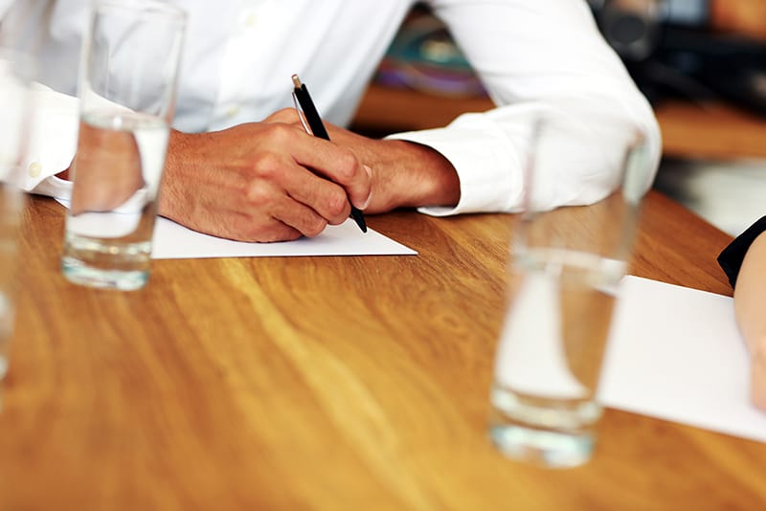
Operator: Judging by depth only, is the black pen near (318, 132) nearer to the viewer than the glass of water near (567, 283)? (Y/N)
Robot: N.
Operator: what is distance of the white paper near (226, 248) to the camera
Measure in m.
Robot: Around 1.093 m.
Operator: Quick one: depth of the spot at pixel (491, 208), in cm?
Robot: Around 129.1 cm.
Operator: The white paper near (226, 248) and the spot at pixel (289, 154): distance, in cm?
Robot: Around 8.2 cm.
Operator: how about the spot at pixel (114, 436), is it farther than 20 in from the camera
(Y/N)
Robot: Y.
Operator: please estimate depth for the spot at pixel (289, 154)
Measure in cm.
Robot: Around 112.5 cm.
